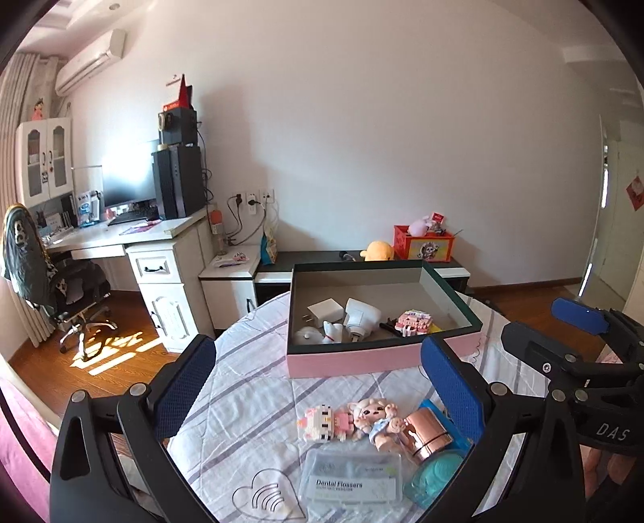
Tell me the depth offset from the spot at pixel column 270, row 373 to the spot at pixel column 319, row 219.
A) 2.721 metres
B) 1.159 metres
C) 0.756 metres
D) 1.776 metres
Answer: B
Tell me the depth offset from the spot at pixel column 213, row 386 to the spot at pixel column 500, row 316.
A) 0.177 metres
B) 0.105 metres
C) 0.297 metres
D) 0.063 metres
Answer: B
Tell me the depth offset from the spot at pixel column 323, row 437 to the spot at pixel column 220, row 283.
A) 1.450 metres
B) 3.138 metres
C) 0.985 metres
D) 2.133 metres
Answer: C
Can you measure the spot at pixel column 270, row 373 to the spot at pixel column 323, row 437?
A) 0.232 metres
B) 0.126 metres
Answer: B
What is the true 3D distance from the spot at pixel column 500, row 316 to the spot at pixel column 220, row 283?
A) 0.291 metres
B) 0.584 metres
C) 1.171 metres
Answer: C
